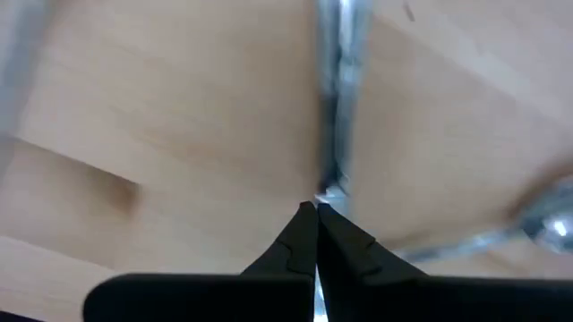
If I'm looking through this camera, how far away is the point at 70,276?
0.129 meters
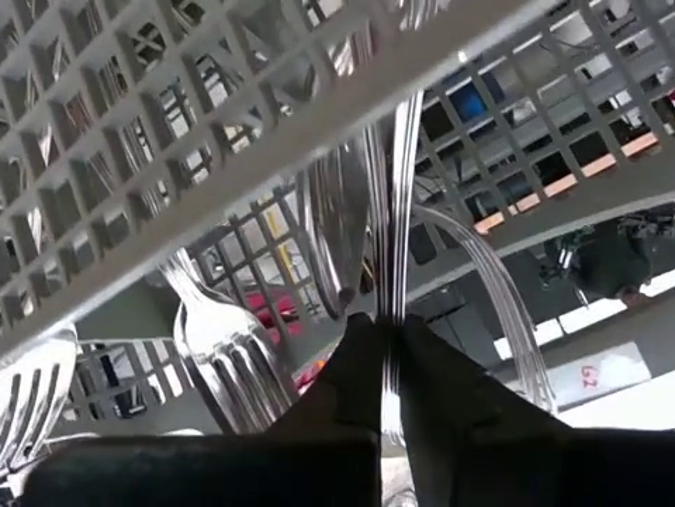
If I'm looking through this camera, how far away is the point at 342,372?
0.075 meters
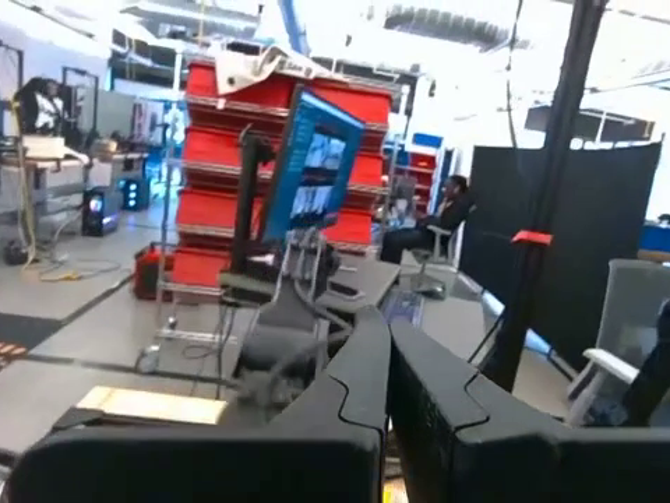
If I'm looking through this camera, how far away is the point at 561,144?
0.656 meters
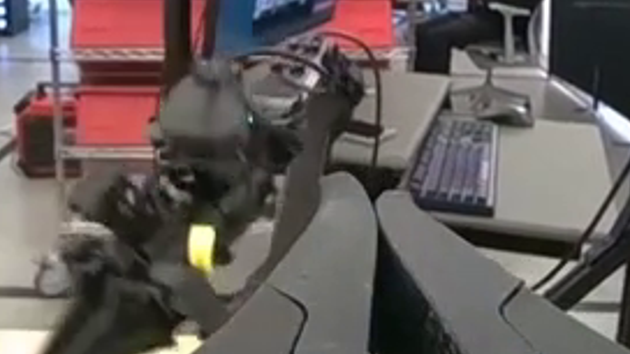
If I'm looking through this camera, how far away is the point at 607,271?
0.751 meters
